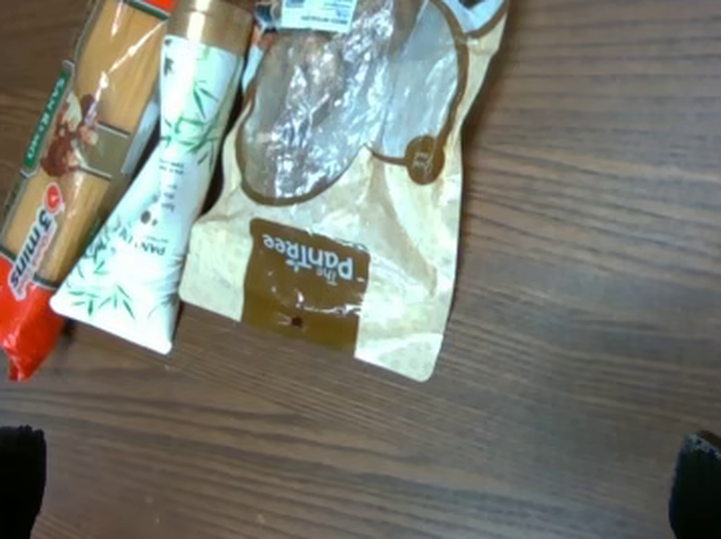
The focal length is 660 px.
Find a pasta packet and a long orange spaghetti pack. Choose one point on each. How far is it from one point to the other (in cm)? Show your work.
Pasta packet: at (325, 236), depth ≈ 34.3 cm
Long orange spaghetti pack: at (97, 125), depth ≈ 35.7 cm
Offset across the image ≈ 13.9 cm
Depth offset = 35.7 - 34.3 = 1.4 cm
Distance = √(offset across the image² + depth offset²) = √(13.9² + 1.4²) = 14.0 cm
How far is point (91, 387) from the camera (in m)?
0.433
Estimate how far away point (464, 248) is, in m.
0.336
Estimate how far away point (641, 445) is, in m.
0.296
